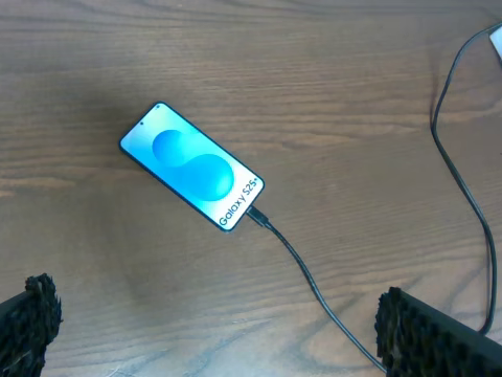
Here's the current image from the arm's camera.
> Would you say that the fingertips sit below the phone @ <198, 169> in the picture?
yes
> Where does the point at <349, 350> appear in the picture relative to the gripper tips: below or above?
below
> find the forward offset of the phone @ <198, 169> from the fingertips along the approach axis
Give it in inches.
around 10.9in
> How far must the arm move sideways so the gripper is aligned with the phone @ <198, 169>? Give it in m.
0.022m left
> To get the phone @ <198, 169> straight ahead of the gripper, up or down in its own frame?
down
